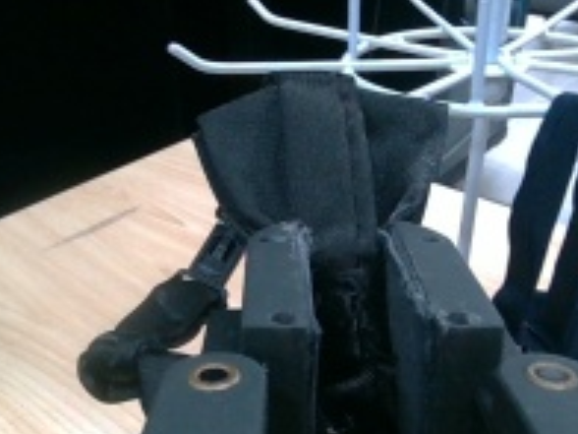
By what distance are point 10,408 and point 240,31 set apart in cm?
126.7

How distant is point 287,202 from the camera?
0.380ft

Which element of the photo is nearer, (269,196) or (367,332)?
(367,332)

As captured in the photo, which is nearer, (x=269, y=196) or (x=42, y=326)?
(x=269, y=196)

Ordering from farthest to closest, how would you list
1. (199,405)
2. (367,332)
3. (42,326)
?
(42,326)
(367,332)
(199,405)

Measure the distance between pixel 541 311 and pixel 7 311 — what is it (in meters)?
0.36

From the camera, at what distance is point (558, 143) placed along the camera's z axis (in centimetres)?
16.4

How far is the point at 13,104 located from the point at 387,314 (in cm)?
113.4

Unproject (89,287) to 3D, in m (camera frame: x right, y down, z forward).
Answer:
(-0.139, 0.050, 0.449)

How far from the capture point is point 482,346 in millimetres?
75

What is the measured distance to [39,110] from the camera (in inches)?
45.34

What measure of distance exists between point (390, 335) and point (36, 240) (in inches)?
18.17

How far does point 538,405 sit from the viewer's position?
6.4 centimetres

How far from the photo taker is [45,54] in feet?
3.72

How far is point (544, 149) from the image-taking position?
168 millimetres

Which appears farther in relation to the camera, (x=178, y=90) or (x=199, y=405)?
(x=178, y=90)

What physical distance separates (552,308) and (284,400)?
0.14 m

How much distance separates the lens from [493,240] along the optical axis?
49.5cm

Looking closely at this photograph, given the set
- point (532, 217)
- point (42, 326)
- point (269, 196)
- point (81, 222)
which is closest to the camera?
point (269, 196)

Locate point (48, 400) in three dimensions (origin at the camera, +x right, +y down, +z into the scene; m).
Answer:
(-0.136, 0.104, 0.358)

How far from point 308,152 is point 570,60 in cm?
14.3

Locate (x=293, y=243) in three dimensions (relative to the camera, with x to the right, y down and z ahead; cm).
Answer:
(0.1, 0.4, 9.5)

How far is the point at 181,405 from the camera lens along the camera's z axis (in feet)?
0.21
